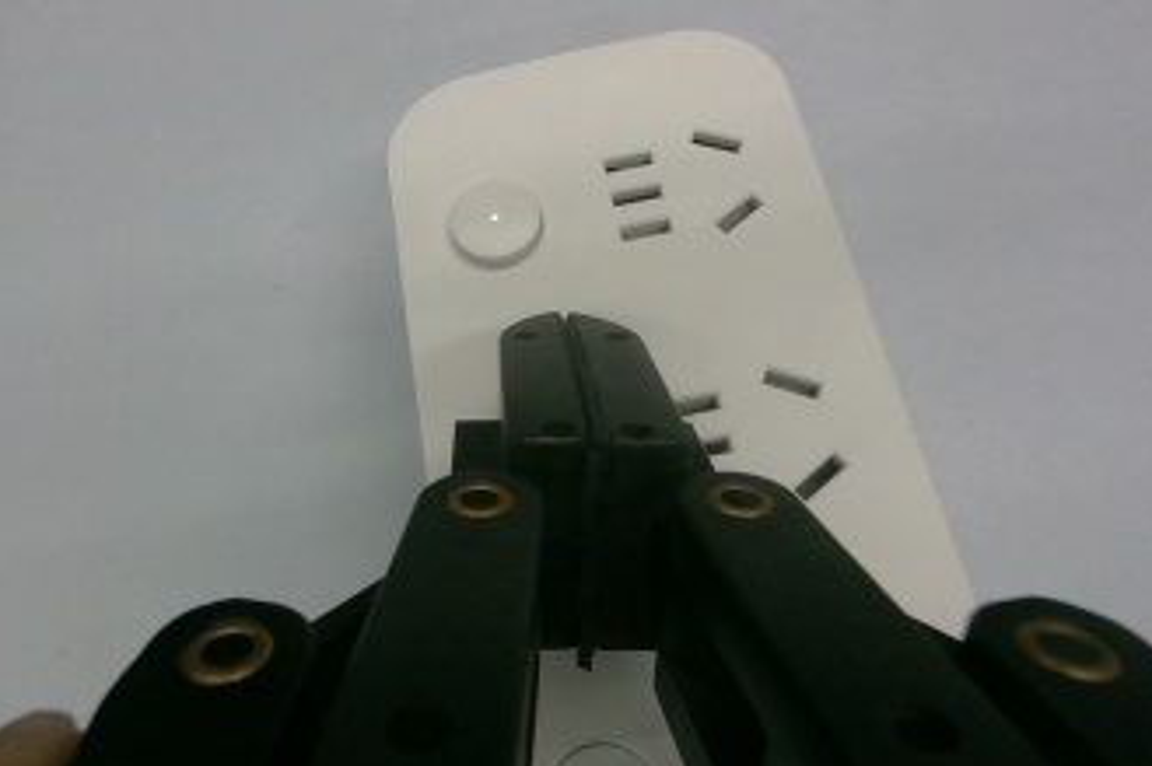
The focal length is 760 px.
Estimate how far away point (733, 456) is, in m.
0.105
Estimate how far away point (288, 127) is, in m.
0.173
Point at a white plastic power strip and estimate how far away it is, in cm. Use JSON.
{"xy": [611, 190], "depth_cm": 12.2}
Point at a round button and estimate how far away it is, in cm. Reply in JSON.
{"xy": [498, 211], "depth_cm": 12.1}
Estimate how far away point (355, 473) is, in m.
0.143
